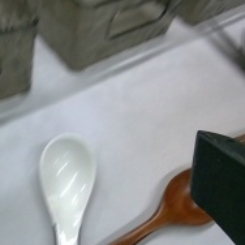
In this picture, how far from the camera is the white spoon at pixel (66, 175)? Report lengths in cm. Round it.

The camera is 22 centimetres from the white spoon at pixel (66, 175).

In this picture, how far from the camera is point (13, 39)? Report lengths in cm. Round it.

The camera is 20 centimetres from point (13, 39).

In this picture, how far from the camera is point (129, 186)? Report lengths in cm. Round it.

The camera is 23 centimetres from point (129, 186).

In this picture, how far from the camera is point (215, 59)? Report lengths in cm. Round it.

The camera is 36 centimetres from point (215, 59).

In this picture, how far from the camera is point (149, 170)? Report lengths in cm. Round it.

The camera is 25 centimetres from point (149, 170).

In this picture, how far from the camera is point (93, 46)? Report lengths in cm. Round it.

The camera is 27 centimetres from point (93, 46).

